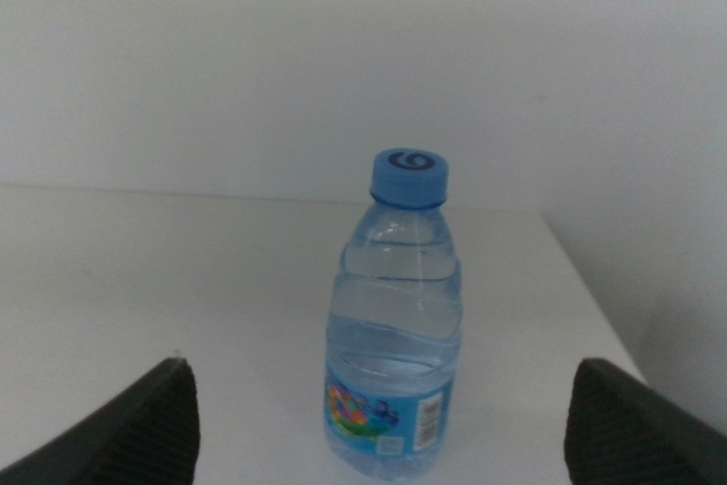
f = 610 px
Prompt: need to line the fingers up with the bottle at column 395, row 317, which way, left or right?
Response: right

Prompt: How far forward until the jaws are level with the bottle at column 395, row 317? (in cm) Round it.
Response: ~14 centimetres

